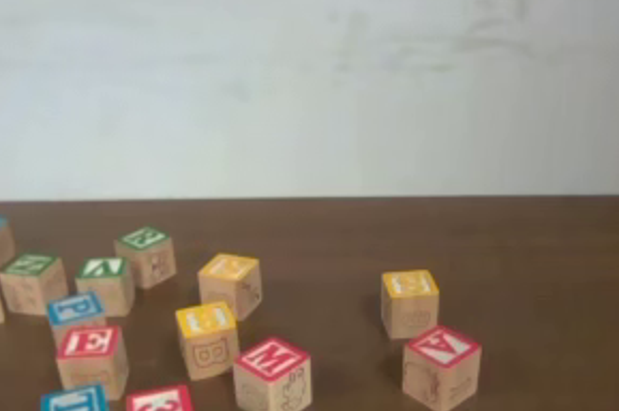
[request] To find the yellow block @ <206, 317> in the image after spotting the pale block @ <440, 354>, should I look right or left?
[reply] Left.
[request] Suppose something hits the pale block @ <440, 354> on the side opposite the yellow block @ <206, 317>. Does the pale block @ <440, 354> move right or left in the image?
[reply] Left.
